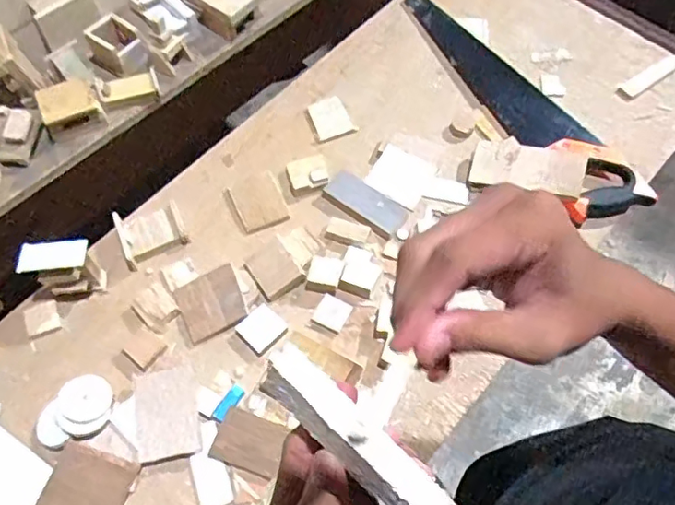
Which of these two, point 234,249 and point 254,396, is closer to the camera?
point 254,396

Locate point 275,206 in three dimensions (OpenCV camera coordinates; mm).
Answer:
(-89, -65, 812)

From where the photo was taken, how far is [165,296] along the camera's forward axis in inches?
29.44

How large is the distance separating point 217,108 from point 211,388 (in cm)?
53.9

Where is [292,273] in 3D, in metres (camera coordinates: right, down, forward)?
(-0.059, 0.027, 0.749)

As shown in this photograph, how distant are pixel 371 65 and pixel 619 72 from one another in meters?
0.399

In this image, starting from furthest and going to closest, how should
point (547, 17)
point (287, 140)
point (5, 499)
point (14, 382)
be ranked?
point (547, 17) → point (287, 140) → point (14, 382) → point (5, 499)

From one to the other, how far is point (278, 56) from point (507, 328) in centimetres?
88.7

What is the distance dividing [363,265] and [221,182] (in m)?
0.244

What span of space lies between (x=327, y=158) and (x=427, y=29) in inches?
12.50

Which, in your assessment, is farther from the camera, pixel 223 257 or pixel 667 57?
pixel 667 57

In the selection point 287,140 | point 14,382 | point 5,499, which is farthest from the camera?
point 287,140

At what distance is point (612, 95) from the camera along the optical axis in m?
0.898

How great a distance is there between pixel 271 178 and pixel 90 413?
0.391 meters

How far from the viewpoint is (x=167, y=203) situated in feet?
2.631

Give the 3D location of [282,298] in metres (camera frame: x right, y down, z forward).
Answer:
(-0.072, 0.060, 0.750)

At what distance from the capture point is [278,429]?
2.220 feet

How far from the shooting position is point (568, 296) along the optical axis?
25.6 cm

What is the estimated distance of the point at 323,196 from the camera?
81.3 centimetres

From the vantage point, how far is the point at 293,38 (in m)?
1.026

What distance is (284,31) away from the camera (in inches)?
39.70

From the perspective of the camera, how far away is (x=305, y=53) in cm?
107.1
